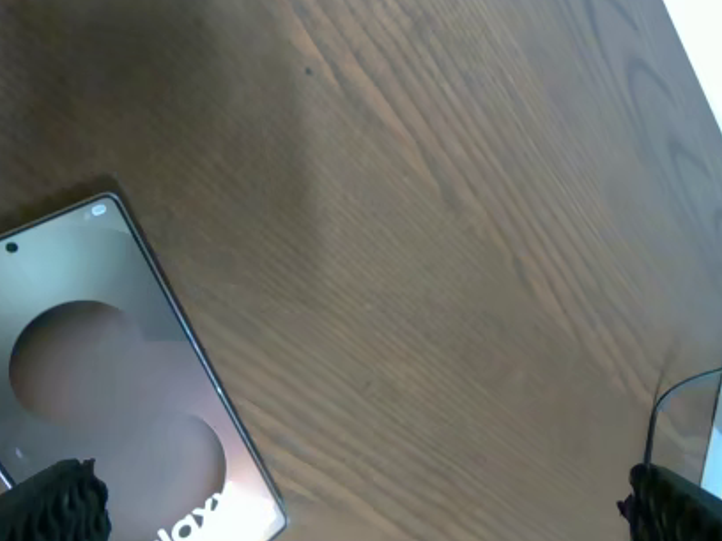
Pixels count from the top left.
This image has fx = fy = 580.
* **the phone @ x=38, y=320 distance (gripper tips):** 15.2 cm.
